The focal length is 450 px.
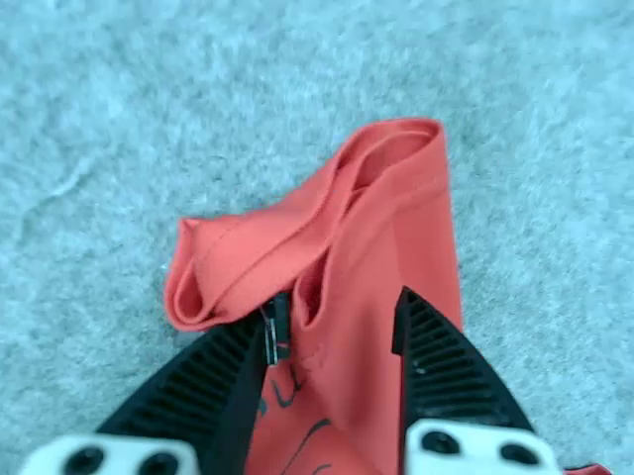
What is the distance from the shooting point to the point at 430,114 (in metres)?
0.154

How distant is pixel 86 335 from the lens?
5.50 inches

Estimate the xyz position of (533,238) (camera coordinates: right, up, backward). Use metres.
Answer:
(0.093, -0.003, -0.184)

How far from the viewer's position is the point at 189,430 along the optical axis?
3.22 inches

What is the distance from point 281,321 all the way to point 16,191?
0.080 m

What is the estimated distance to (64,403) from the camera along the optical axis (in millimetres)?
144

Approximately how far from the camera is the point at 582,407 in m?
0.225

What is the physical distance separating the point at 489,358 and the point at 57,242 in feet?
0.564

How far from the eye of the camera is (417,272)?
15.1 cm

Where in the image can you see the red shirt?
(396,219)

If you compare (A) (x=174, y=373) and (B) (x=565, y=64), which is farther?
(B) (x=565, y=64)

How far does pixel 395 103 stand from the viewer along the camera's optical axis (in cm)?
14.9

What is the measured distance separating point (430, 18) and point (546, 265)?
0.112 m

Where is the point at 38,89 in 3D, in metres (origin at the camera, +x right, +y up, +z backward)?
(-0.069, 0.037, -0.118)

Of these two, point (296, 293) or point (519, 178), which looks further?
point (519, 178)

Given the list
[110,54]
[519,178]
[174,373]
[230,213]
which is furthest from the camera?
[519,178]

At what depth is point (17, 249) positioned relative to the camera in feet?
0.416

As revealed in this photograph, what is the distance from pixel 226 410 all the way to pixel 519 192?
0.140m
